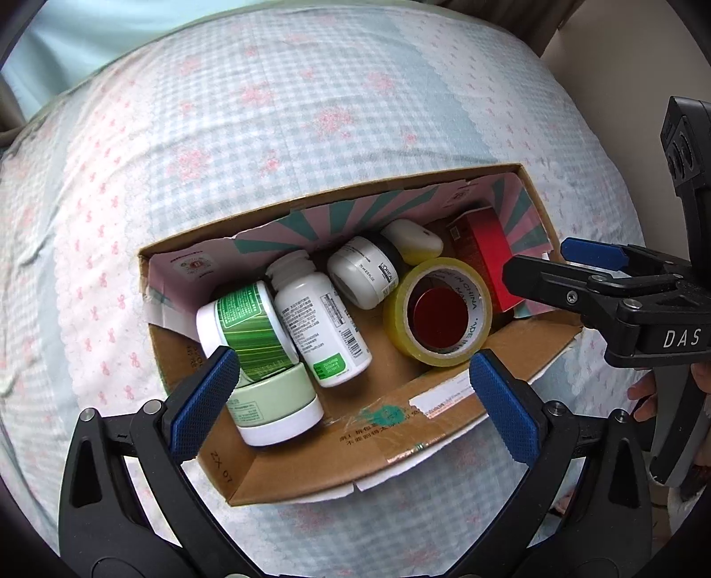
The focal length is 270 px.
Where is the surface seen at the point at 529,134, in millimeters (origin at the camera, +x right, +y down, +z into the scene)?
(280, -226, 334)

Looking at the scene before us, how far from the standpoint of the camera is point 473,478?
8.44 inches

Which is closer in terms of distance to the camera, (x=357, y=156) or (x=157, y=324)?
(x=157, y=324)

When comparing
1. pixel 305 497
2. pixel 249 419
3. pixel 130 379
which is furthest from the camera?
pixel 130 379

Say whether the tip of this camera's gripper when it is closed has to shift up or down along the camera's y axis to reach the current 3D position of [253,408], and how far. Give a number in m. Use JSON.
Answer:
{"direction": "down", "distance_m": 0.047}

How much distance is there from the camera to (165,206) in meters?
0.216

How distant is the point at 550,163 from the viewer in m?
0.330

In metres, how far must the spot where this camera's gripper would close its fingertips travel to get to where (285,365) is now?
0.054

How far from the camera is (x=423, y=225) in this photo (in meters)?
0.256

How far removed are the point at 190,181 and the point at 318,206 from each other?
166mm

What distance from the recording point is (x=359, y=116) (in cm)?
27.2

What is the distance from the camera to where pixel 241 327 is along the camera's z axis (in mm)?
150

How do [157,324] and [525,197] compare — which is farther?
[525,197]

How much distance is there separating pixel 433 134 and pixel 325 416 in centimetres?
31.7

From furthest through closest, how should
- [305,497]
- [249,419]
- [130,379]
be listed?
[130,379] > [249,419] > [305,497]

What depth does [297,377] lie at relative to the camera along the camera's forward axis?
0.527 feet

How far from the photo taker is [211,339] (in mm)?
146

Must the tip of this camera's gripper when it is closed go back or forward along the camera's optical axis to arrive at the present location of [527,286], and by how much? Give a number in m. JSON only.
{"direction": "back", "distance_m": 0.029}

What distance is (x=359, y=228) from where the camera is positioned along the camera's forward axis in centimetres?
20.6

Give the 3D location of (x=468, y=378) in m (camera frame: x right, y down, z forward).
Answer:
(0.086, 0.079, 0.187)

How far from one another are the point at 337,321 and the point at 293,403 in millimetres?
61

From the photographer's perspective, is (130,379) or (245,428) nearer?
(245,428)

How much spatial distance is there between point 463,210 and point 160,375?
28.1 centimetres

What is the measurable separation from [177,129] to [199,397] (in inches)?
11.85

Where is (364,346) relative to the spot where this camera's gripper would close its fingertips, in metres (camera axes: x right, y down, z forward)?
(0.006, 0.015, 0.055)

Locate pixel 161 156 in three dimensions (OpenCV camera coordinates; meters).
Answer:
(-0.213, -0.129, 0.223)

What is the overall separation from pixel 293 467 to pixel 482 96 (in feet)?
1.661
